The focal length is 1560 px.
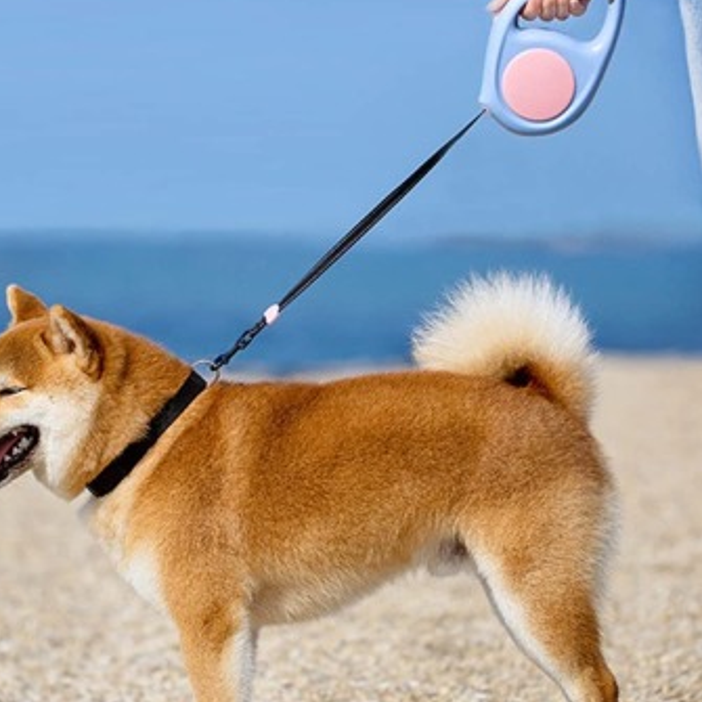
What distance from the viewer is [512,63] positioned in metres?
3.07

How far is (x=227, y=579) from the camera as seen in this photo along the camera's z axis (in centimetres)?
343

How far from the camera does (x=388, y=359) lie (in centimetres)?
1728

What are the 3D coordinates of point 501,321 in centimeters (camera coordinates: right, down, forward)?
(34, -7, 351)

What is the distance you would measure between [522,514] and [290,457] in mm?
540

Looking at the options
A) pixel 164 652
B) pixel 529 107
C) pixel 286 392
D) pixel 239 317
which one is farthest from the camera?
pixel 239 317

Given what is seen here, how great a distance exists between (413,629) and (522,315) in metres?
2.55

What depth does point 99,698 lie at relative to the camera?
488 cm

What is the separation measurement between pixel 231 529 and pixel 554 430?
0.74 m

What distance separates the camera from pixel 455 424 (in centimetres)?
338

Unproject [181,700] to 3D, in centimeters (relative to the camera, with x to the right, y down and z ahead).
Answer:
(-51, 104, 473)

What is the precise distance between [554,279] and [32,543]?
509 centimetres

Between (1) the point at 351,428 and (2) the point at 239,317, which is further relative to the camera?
(2) the point at 239,317

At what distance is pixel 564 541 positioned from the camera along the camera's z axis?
3285mm

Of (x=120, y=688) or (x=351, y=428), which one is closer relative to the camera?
(x=351, y=428)

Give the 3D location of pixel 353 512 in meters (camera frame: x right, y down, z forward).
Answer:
(0.01, 0.35, 3.42)

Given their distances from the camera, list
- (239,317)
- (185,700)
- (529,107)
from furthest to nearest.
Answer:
(239,317), (185,700), (529,107)

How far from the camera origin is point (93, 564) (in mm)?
7655

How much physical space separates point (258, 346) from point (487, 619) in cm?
1177

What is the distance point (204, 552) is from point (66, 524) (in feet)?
17.8

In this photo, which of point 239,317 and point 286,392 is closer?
point 286,392

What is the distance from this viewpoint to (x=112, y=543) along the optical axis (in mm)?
3578

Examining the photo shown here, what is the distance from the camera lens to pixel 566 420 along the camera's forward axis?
3.41 meters
